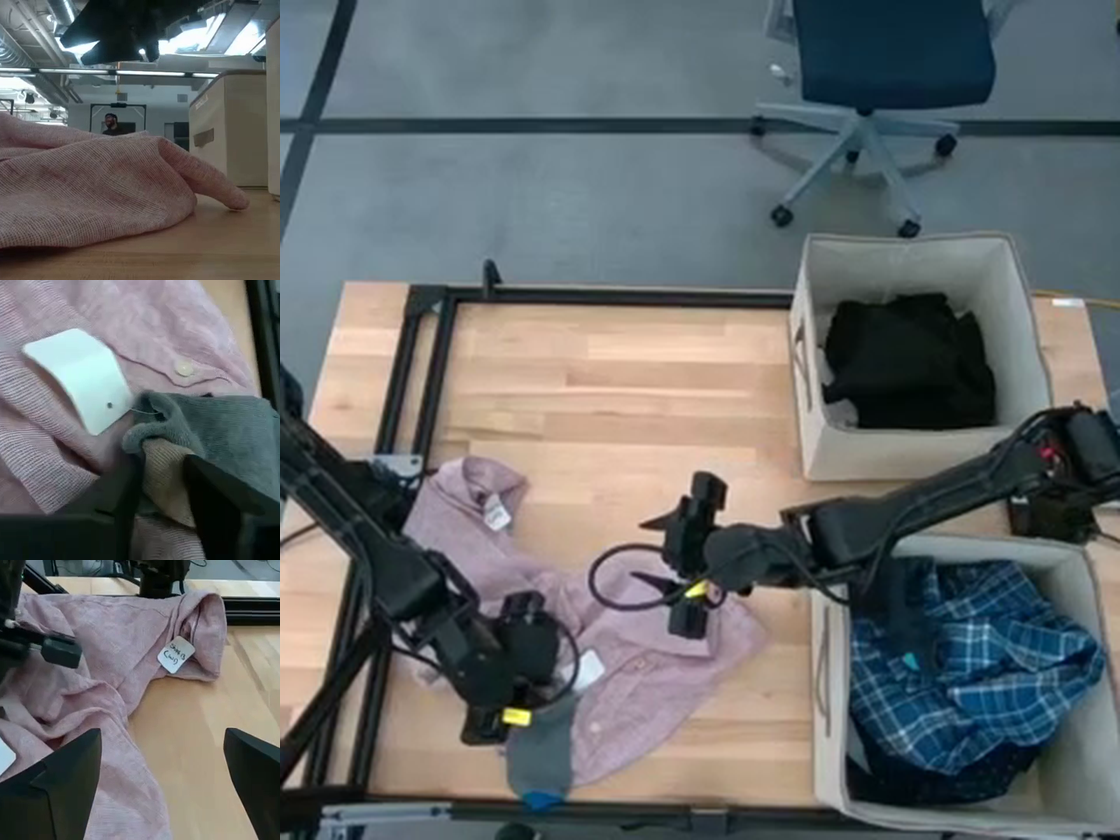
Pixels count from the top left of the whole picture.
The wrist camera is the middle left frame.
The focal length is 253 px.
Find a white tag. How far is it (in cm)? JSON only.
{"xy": [83, 378], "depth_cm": 11.4}
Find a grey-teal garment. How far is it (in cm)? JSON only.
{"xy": [230, 439], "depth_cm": 12.5}
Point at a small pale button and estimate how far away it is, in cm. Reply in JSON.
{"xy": [185, 369], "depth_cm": 15.6}
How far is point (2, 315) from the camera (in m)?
0.11
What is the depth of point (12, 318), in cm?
11.3
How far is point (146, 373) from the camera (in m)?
0.15
